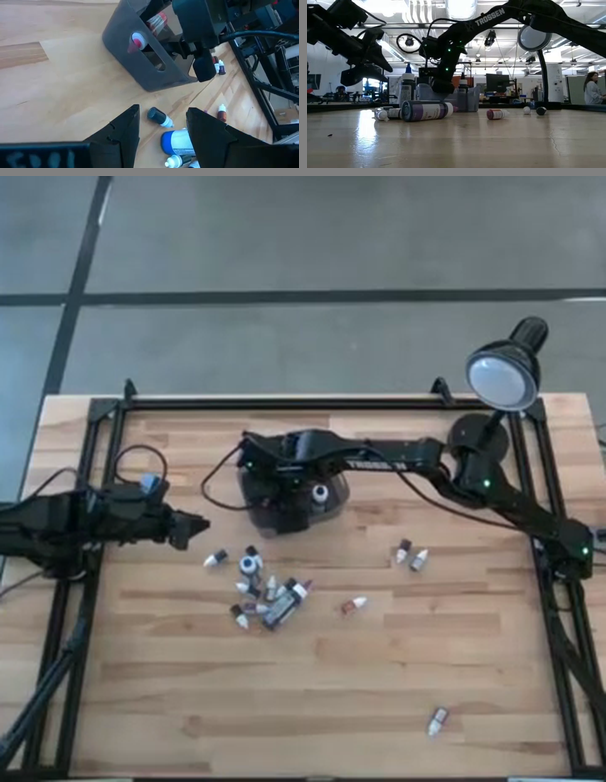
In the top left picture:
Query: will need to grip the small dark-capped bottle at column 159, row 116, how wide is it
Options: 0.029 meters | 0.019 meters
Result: 0.019 meters
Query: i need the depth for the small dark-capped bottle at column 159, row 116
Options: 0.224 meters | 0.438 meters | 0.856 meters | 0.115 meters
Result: 0.224 meters
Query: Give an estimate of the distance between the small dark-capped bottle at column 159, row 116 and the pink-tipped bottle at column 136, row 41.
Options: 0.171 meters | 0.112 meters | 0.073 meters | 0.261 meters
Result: 0.112 meters
